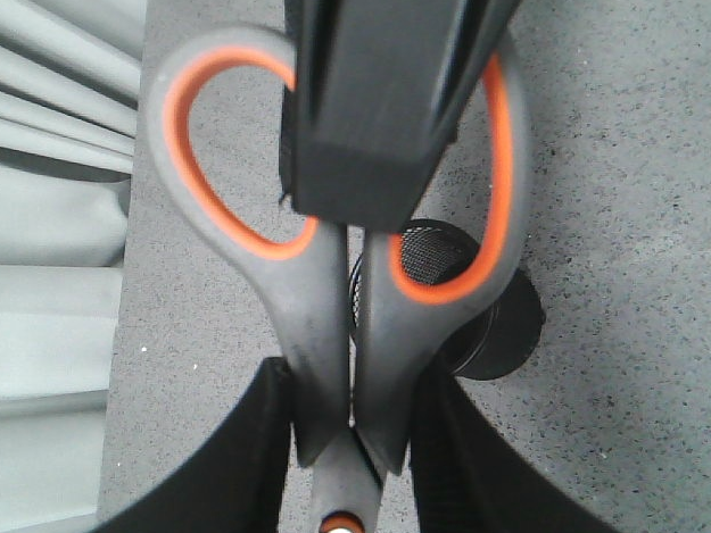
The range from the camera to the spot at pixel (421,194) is 9.9 cm.
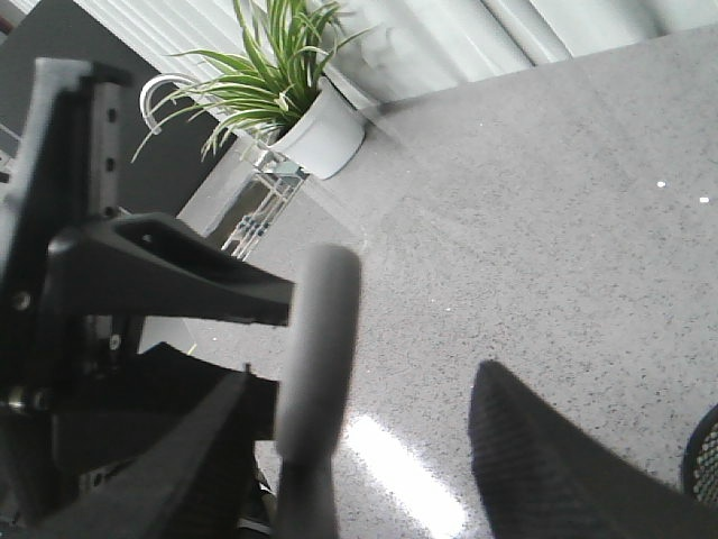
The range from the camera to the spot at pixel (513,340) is 47.8 cm.
